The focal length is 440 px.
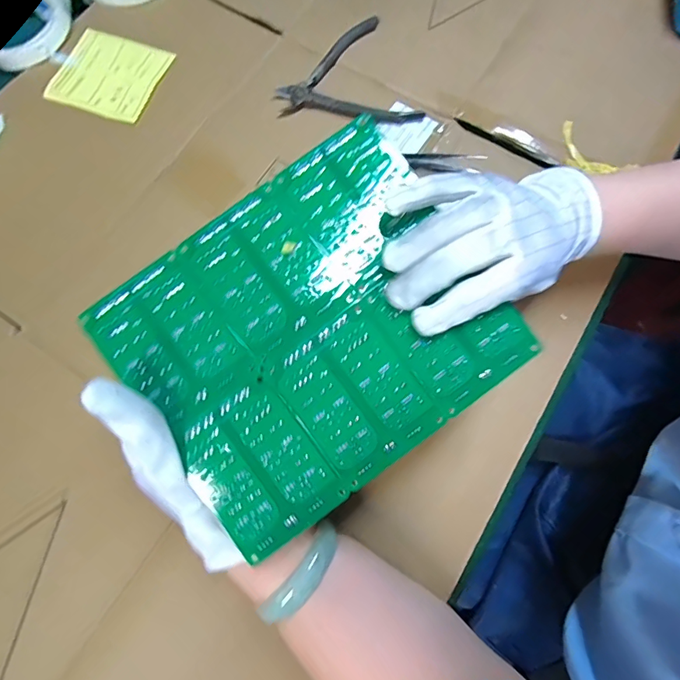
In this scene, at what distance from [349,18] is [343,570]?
0.535 metres

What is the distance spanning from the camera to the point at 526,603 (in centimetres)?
43.6

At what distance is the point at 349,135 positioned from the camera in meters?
0.265

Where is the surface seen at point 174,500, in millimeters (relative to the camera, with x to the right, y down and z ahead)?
(-94, 91, 252)

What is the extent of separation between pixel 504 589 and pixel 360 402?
32.3 centimetres

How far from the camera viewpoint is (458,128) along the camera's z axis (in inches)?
17.49

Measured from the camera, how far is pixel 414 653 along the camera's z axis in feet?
0.892

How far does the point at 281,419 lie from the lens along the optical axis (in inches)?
10.09

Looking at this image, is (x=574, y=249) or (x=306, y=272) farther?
(x=574, y=249)

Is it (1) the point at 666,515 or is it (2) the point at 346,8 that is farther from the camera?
(2) the point at 346,8

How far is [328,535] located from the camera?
29.1cm

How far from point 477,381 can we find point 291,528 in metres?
0.137

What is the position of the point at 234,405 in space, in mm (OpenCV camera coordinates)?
(-61, 38, 257)

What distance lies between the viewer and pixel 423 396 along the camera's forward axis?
25.8cm

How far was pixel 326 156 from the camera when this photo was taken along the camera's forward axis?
0.871ft

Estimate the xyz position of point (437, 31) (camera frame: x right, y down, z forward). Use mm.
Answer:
(106, -335, 481)

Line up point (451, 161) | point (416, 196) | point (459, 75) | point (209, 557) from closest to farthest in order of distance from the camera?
point (416, 196)
point (209, 557)
point (451, 161)
point (459, 75)

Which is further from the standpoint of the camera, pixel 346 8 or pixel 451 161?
pixel 346 8

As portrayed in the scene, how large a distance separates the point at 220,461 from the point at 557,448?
359 millimetres

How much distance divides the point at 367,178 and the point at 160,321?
14.9 centimetres

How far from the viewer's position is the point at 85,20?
0.484m

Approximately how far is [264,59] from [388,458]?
1.444ft

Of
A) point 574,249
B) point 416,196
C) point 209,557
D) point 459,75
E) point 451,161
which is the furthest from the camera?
point 459,75
